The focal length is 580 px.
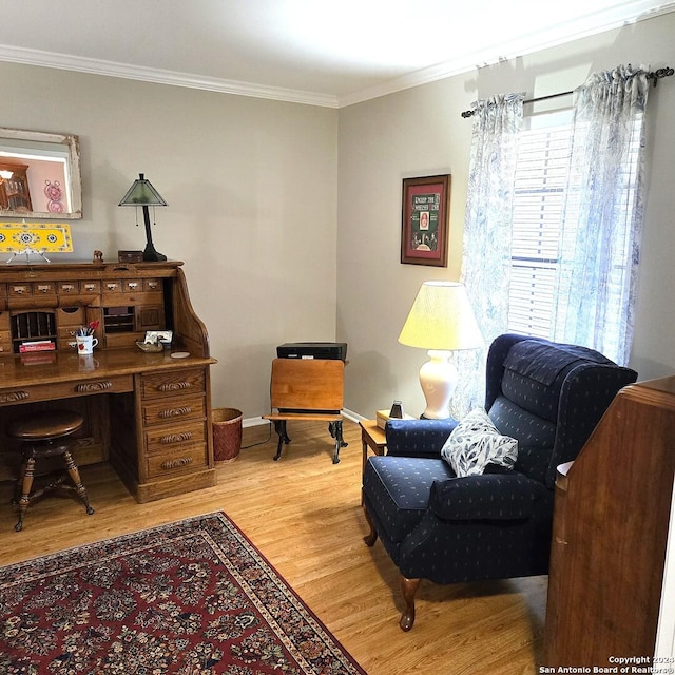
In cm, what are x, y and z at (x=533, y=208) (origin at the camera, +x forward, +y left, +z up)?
(302, -101, 67)

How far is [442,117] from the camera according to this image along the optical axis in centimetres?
350

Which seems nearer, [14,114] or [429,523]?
[429,523]

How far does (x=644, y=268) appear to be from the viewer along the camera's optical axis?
8.16 ft

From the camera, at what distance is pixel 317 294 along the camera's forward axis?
4617 millimetres

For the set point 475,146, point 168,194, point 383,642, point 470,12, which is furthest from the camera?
point 168,194

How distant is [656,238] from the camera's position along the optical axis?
2441 mm

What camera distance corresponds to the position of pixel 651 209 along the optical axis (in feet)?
8.04

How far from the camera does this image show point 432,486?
216 centimetres

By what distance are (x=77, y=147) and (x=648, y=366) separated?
3313 millimetres

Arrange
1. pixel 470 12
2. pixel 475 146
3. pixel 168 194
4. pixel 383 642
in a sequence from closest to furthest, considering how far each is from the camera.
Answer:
1. pixel 383 642
2. pixel 470 12
3. pixel 475 146
4. pixel 168 194

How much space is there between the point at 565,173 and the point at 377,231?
1602 mm

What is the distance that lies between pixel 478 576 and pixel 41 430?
2.20 m

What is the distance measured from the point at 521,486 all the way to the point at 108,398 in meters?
2.63

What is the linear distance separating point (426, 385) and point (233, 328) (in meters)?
1.75

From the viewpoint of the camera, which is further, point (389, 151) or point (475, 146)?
point (389, 151)

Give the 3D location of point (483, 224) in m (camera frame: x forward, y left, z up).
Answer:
(3.14, -0.78, 0.61)

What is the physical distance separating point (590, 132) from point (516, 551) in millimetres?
1795

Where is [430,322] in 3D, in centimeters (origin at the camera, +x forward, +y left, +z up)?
(293, -47, 8)

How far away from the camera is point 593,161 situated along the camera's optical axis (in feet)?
8.36

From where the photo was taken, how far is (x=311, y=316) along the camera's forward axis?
15.2 ft

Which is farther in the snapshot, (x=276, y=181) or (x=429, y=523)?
(x=276, y=181)

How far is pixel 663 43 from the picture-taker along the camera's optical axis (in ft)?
7.73
